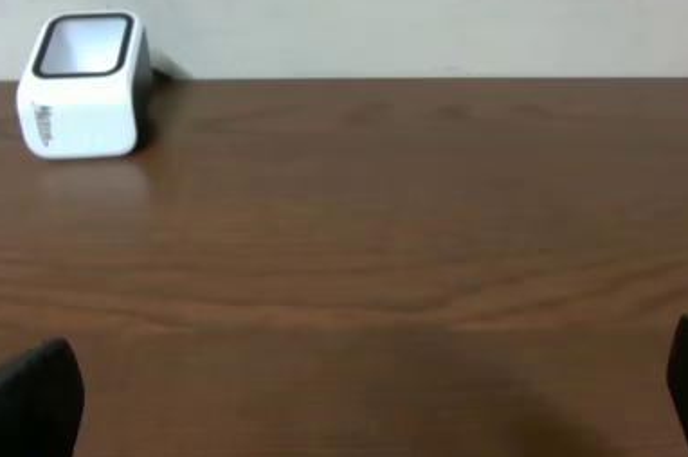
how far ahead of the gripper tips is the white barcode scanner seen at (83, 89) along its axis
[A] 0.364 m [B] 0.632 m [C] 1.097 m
A
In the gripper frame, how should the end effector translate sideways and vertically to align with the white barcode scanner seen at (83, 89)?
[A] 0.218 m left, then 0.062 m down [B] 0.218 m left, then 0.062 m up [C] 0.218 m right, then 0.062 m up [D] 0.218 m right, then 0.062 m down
A
